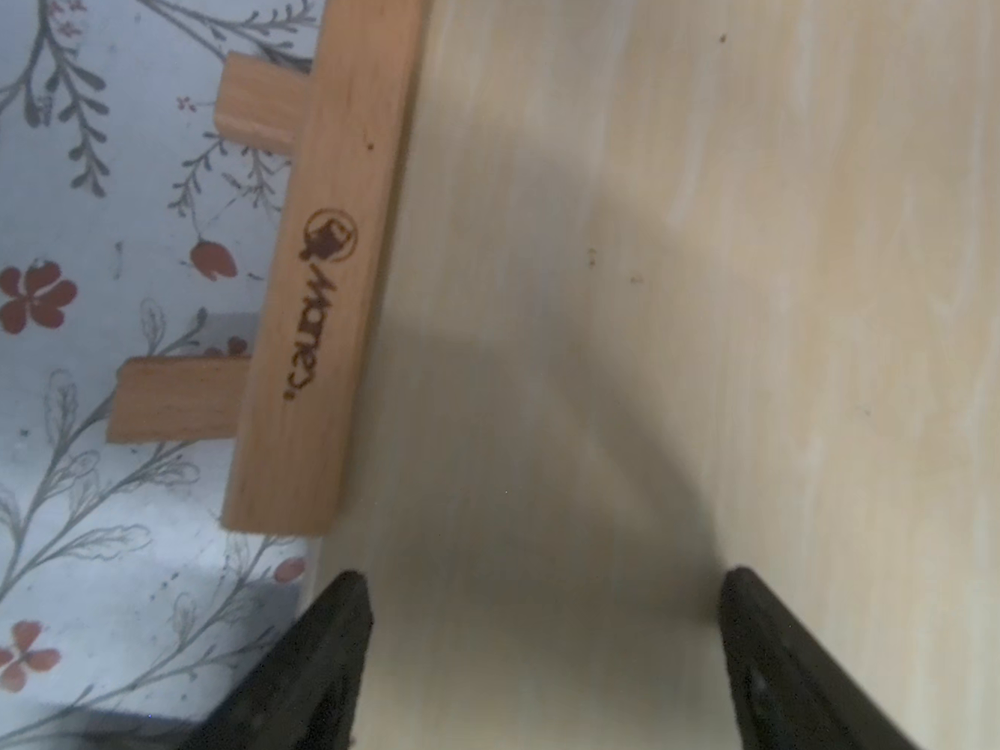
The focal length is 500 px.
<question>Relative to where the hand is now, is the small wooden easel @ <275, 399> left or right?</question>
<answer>left</answer>
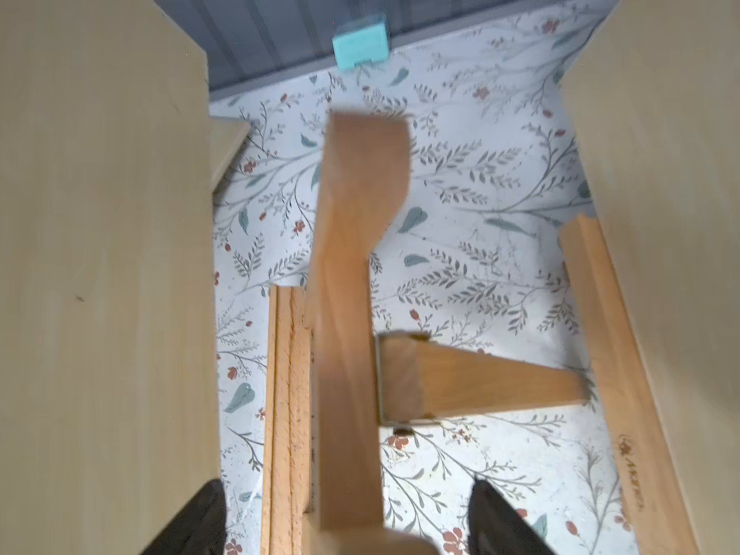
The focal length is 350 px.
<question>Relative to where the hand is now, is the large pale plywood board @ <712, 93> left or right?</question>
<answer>right</answer>
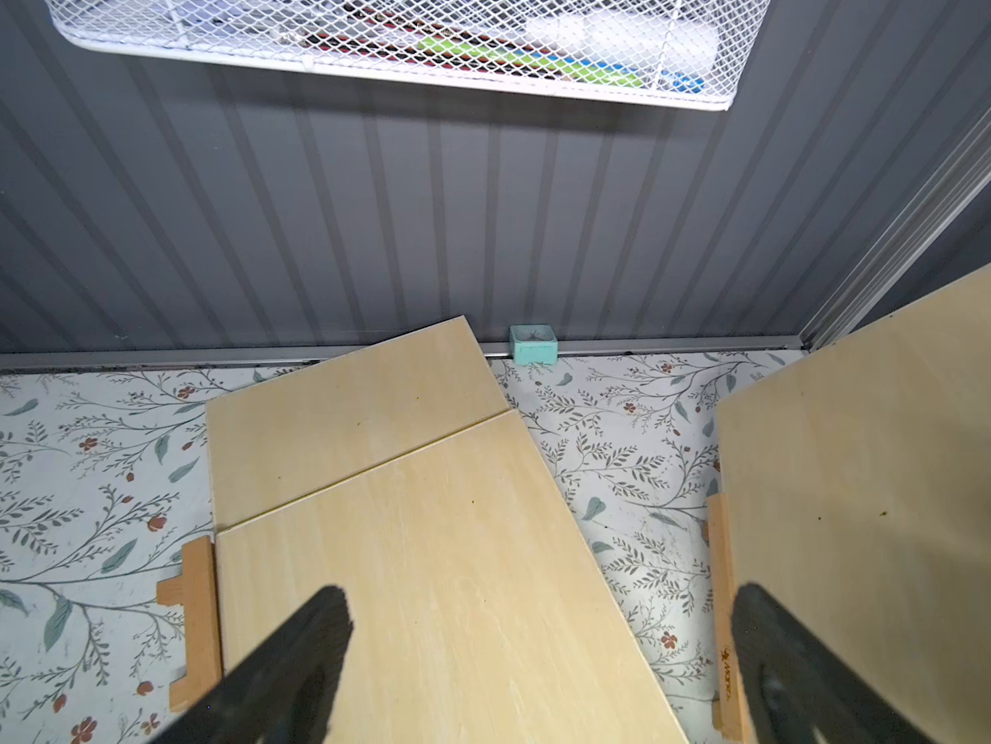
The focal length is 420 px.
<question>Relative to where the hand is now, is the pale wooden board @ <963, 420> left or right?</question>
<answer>right</answer>
